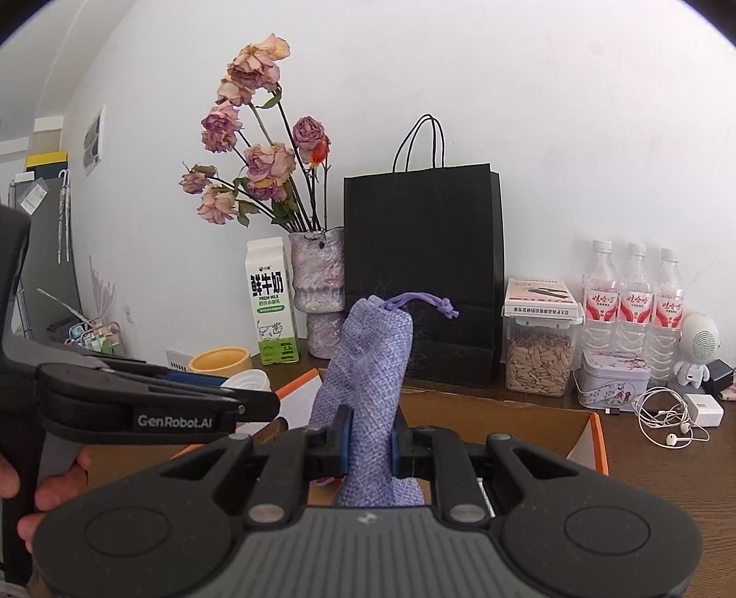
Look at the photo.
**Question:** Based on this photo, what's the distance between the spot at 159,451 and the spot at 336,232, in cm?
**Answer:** Close to 44.1 cm.

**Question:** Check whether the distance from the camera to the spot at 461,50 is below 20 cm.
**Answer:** no

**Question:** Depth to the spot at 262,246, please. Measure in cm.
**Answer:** It's about 59.3 cm away.

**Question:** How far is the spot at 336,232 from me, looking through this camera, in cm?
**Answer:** It's 57.0 cm away.

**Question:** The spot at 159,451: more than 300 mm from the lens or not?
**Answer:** yes

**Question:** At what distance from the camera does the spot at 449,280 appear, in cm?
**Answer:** Somewhere near 48.1 cm.

